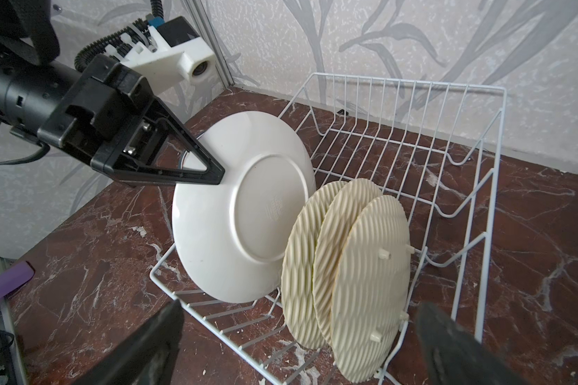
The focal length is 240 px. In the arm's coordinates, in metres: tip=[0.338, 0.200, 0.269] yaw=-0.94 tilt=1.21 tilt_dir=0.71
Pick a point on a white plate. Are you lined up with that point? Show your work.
White plate: at (237, 213)
Going straight down, the gripper lands at: (335, 363)
Error right in the picture: about -0.073 m
Error up in the picture: about 0.099 m
Picture right, in the arm's axes = (cos(yaw), sin(yaw)) = (cos(-0.94), sin(-0.94)) = (0.590, -0.808)
Picture up, in the arm's axes = (-sin(yaw), cos(yaw)) = (0.808, 0.590)
Move = error right * picture right + error up * picture up = -0.073 * (0.590, -0.808) + 0.099 * (0.808, 0.590) = (0.037, 0.117) m
Target = tip + move = (0.338, 0.200) + (0.037, 0.117) = (0.375, 0.317) m
Distance to move = sqrt(0.037^2 + 0.117^2) = 0.123 m
Lined up (within 0.02 m)? 0.123 >= 0.02, so no
